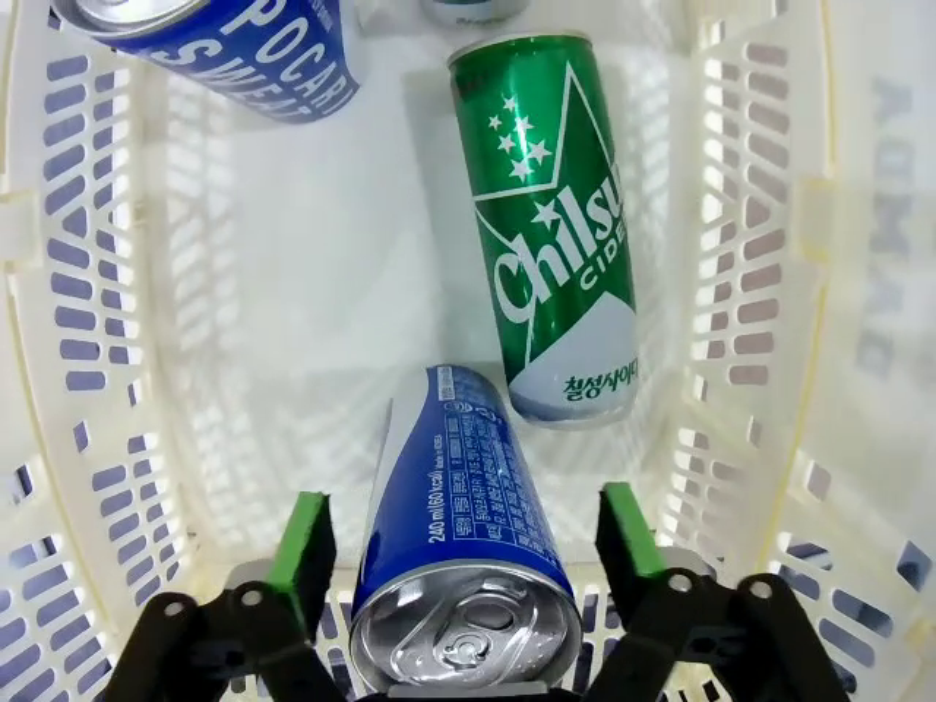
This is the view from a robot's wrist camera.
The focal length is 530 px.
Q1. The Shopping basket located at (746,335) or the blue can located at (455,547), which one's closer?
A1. the blue can

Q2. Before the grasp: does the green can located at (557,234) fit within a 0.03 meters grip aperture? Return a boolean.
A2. false

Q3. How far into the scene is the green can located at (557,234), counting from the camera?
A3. 0.147 meters

